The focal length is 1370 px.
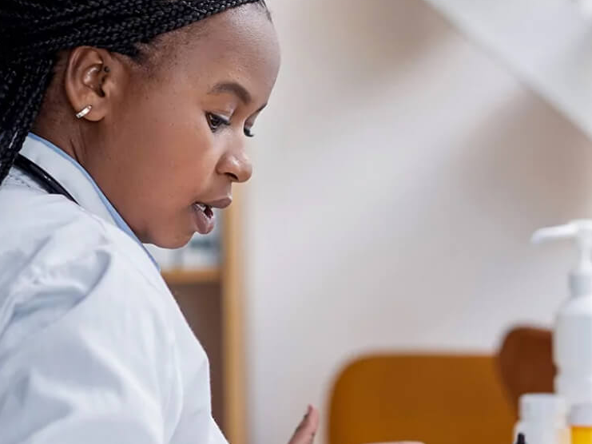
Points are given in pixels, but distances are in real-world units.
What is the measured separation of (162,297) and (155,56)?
0.66 feet

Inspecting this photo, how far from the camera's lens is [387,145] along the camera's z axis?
2.68 meters

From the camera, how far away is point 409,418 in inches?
96.1

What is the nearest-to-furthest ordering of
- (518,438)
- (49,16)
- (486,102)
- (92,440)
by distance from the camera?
(92,440) < (49,16) < (518,438) < (486,102)

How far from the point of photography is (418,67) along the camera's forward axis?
2.67m

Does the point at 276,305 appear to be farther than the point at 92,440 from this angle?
Yes

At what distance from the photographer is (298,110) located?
8.82 ft

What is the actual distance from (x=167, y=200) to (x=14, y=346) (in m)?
0.24

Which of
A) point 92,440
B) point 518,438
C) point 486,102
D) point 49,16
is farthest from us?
point 486,102

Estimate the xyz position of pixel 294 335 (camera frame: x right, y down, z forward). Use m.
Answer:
(0.00, 0.23, 2.71)

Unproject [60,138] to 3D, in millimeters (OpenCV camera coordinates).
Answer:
(-174, -61, 1033)

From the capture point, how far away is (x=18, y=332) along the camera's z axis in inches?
32.6

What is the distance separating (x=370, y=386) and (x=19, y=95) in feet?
5.07

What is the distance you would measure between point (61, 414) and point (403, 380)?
67.4 inches

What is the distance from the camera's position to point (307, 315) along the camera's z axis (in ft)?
8.89

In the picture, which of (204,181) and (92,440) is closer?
(92,440)

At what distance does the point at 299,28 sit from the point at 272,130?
0.67 ft

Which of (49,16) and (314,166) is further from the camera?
(314,166)

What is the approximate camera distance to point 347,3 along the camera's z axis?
2683 millimetres

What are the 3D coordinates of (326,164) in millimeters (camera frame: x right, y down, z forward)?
(60, -112, 2698)

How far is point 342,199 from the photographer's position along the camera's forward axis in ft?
8.84

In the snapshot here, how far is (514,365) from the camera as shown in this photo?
7.00 ft

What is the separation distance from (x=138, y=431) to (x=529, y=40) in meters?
1.78
